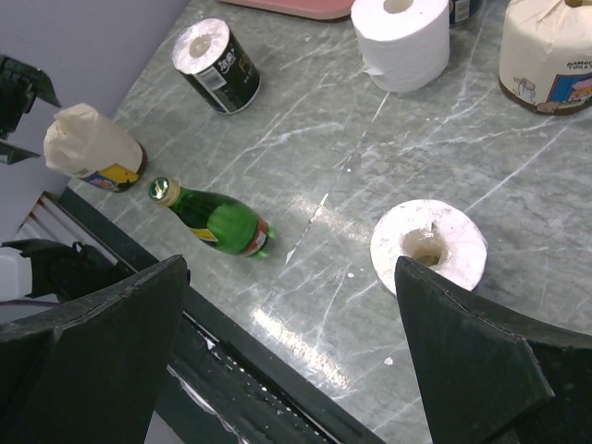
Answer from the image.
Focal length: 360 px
Range to the spot at column 171, row 18 in inches? Answer in a sentence. The estimated depth of the spot at column 171, row 18 from the camera is 30.2 inches.
The spot at column 489, row 324 closer than the spot at column 385, row 117? Reply YES or NO. YES.
Camera distance of the spot at column 535, row 141 in inches? Answer in a sentence. The camera is separated from the spot at column 535, row 141 by 16.5 inches.
